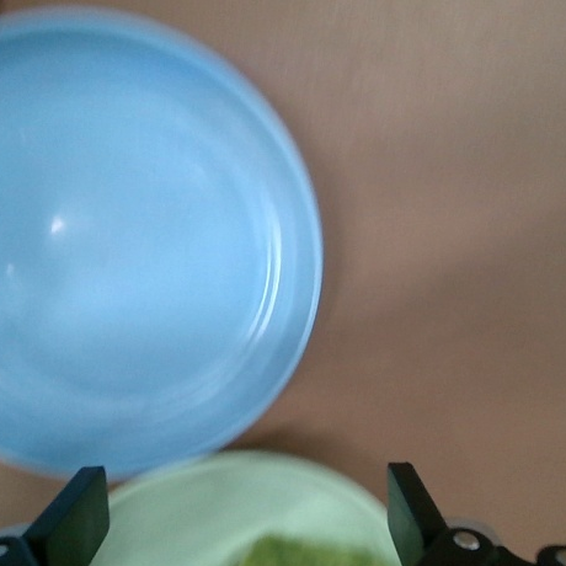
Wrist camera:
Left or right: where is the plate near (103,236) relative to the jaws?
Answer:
Left!
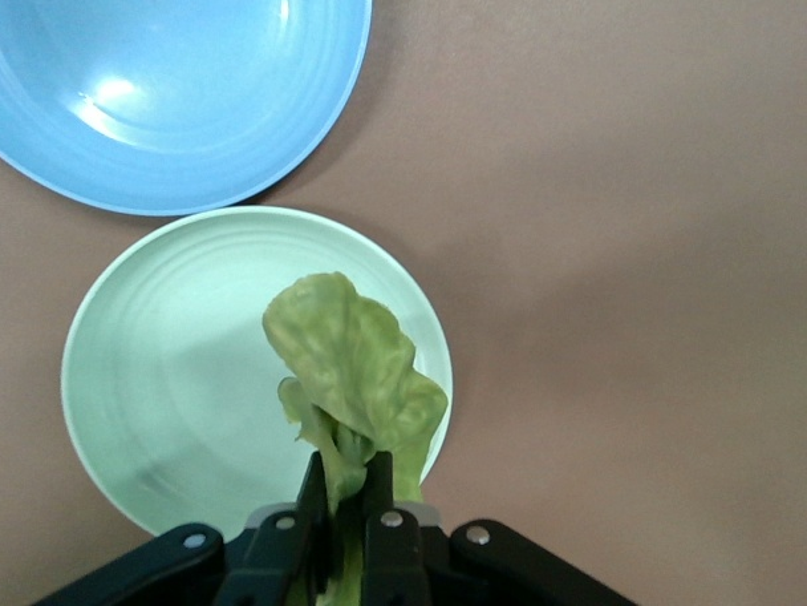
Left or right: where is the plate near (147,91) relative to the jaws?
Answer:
Left!
